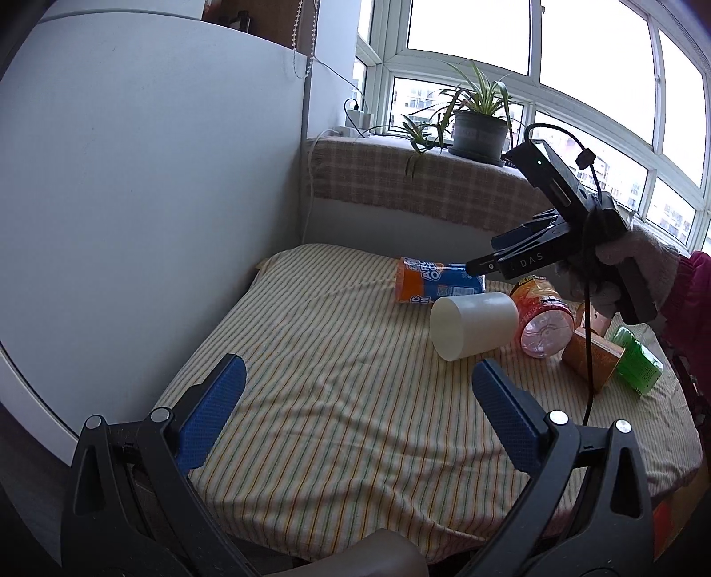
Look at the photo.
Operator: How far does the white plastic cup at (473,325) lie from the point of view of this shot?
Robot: approximately 26.7 centimetres
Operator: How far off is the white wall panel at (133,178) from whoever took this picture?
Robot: approximately 19.9 centimetres
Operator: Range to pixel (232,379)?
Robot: approximately 9.4 centimetres
